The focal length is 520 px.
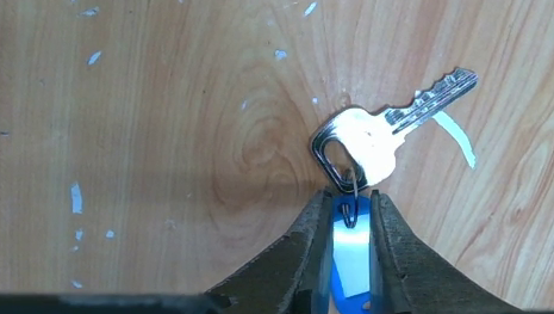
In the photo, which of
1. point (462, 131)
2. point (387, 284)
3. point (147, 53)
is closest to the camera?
point (387, 284)

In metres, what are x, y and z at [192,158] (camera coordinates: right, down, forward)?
(-0.022, 0.000, 0.145)

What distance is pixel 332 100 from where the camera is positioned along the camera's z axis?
0.144m

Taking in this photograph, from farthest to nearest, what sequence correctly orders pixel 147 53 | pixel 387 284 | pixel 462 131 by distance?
pixel 462 131 → pixel 147 53 → pixel 387 284

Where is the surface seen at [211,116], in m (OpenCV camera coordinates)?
(-0.017, -0.011, 0.142)

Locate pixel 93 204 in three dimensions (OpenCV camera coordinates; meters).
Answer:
(-0.048, 0.013, 0.147)

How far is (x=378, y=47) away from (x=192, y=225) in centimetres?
7.3

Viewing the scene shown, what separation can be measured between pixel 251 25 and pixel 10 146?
0.067 metres

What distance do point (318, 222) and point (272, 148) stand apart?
38mm

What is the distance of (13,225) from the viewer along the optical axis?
14.6 cm

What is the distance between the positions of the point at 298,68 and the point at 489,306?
8.5 cm

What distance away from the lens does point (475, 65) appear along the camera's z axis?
146 mm

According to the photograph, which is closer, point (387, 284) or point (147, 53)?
point (387, 284)

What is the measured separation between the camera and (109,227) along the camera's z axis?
0.491 feet

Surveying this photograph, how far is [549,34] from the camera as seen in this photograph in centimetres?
14.5

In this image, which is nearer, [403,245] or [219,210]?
[403,245]

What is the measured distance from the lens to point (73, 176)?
5.63 inches

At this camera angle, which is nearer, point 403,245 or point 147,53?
point 403,245

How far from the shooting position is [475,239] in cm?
17.0

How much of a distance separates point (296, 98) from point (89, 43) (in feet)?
0.172

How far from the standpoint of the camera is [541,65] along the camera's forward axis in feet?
0.488

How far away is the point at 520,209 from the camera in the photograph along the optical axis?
0.168 meters

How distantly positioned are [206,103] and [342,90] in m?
0.037
